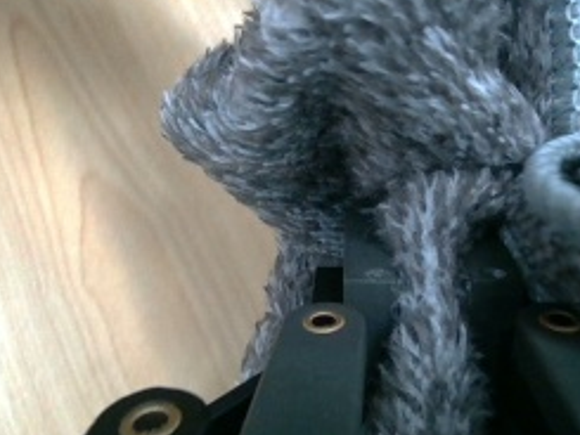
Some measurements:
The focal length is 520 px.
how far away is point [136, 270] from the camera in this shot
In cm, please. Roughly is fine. About 16cm.
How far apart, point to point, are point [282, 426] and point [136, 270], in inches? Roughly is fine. About 4in.
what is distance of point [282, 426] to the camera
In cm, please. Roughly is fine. About 6cm.
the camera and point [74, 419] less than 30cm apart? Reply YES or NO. YES.
